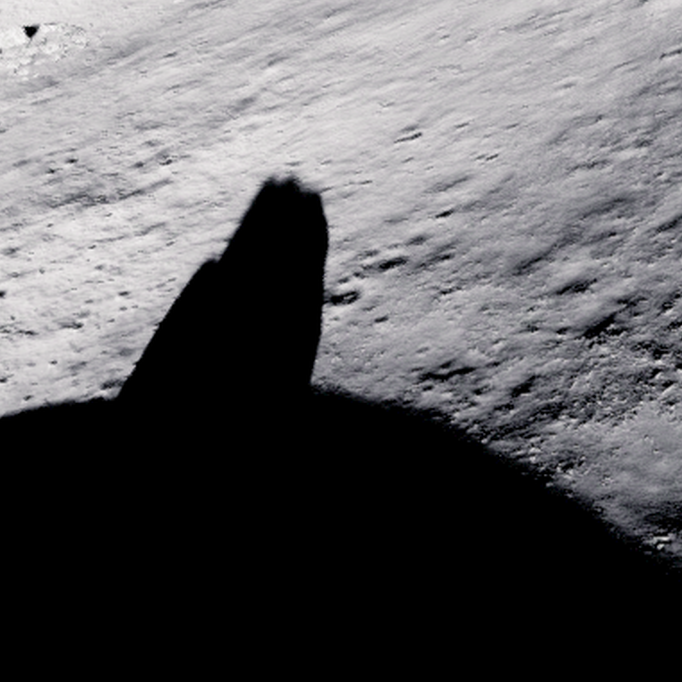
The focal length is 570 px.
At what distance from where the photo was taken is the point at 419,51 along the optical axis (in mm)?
18788

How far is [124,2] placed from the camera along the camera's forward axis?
42856 millimetres

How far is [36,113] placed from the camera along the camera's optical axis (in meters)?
32.8

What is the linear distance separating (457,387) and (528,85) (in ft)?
30.9

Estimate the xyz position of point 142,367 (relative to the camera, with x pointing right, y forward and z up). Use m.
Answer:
(-4.70, 13.68, -0.57)

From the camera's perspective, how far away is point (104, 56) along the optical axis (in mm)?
37096

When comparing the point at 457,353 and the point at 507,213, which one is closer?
the point at 457,353

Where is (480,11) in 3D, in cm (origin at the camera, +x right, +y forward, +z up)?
(477, 1837, 1124)

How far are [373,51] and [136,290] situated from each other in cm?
1256

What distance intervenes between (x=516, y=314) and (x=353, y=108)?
11987 mm

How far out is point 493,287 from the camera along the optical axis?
32.8 ft

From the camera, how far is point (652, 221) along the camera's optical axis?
8981 millimetres

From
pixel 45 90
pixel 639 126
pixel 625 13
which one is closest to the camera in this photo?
pixel 639 126

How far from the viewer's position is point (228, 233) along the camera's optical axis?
16.9m

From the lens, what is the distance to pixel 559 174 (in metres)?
11.2

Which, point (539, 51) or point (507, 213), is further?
point (539, 51)

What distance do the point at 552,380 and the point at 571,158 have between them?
568cm

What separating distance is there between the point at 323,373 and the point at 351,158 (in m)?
8.22

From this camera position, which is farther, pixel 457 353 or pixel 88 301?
pixel 88 301

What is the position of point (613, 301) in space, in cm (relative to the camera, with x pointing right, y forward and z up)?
(394, 831, 61)

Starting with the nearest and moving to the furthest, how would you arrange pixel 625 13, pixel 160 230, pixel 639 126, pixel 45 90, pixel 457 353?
pixel 457 353 < pixel 639 126 < pixel 625 13 < pixel 160 230 < pixel 45 90

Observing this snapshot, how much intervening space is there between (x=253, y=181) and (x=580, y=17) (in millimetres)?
10711

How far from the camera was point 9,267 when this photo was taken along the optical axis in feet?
67.3
